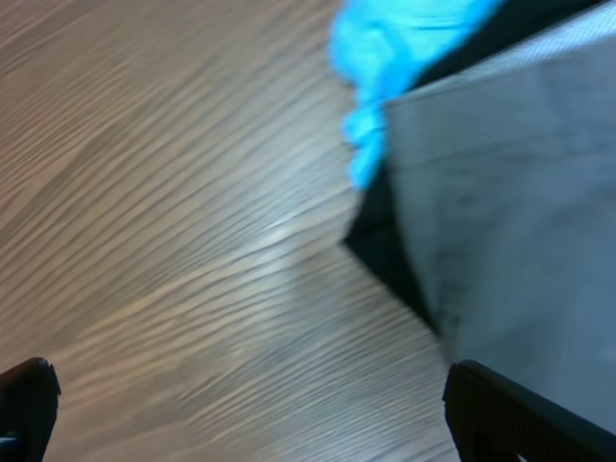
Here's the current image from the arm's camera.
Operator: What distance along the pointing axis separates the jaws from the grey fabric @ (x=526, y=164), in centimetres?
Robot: The grey fabric @ (x=526, y=164): 12.9 centimetres.
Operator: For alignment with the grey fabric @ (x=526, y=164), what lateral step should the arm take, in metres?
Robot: 0.136 metres right, roughly.
